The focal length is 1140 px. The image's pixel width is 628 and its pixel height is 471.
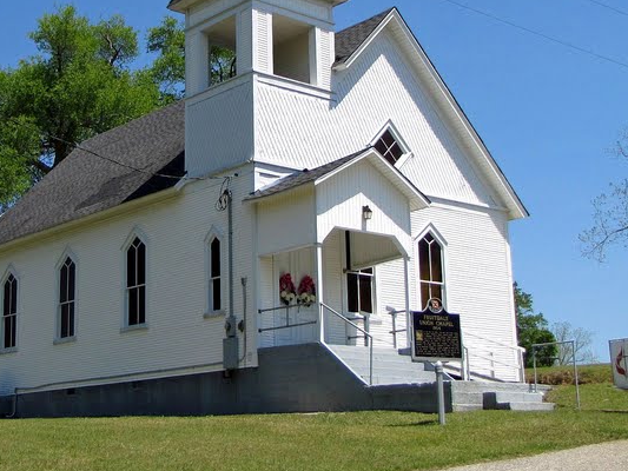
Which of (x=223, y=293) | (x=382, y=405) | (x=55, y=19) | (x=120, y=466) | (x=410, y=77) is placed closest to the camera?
(x=120, y=466)

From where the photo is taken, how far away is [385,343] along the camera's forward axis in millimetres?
23976

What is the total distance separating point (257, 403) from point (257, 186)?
4.20 meters

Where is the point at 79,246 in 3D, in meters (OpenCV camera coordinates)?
(-5.70, 0.29, 27.52)

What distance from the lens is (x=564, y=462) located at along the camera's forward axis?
43.7 feet

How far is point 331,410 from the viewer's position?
20.3 m

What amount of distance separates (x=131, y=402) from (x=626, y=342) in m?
10.6

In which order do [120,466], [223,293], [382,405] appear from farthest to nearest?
[223,293], [382,405], [120,466]

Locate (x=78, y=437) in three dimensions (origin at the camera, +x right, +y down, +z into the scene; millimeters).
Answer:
(-3250, 2790, 15740)

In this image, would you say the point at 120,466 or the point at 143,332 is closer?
the point at 120,466

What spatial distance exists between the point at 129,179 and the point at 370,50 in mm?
6492

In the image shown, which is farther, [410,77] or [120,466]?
[410,77]

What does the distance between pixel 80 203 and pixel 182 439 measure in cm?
1411

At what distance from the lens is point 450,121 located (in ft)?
90.0

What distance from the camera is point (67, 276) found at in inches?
1100

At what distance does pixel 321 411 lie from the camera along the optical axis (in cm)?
2041

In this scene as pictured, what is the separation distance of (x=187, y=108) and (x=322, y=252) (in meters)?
4.46

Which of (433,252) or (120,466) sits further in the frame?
(433,252)

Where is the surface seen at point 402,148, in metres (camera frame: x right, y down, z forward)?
(2.00, -1.97, 26.15)

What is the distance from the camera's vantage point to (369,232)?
22427 mm

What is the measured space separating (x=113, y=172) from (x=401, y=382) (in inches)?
431

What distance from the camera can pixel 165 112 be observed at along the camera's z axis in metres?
30.4

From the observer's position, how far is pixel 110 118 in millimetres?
48402
